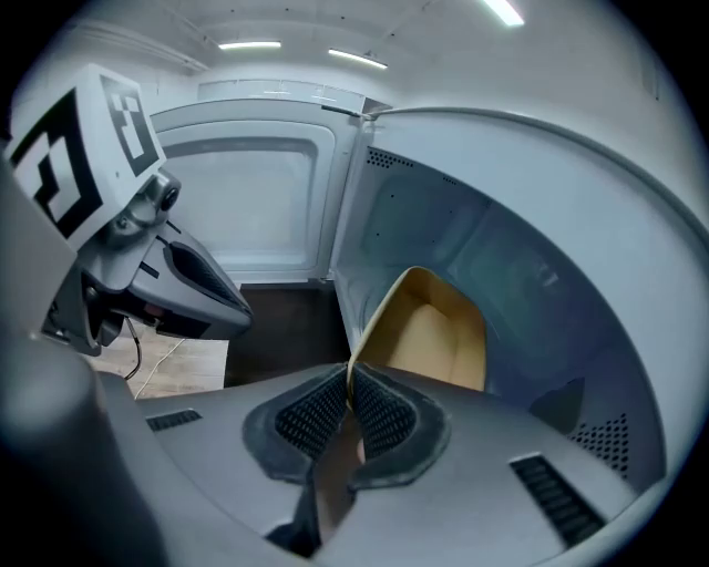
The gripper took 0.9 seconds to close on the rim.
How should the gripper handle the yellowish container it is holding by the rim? Grip the rim firmly but gently and keep the container level so that it doesn't tip or bump the walls.
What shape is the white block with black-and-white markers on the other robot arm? Boxy, like a cube
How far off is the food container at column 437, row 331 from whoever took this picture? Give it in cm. 17.8 cm.
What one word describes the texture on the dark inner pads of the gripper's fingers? Mesh
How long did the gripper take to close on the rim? 0.9 seconds
